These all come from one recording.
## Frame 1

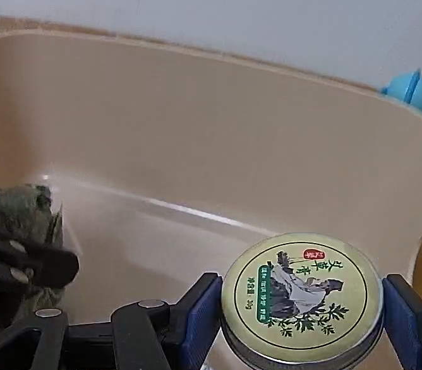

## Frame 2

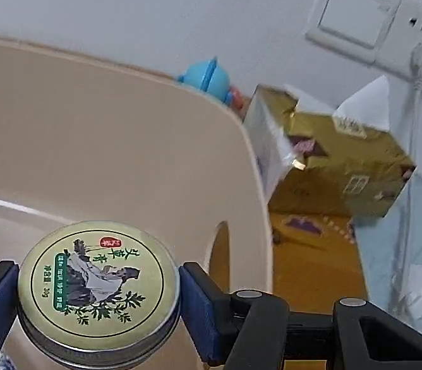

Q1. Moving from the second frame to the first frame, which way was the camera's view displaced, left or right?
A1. left

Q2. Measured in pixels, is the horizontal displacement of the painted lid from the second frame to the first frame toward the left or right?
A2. right

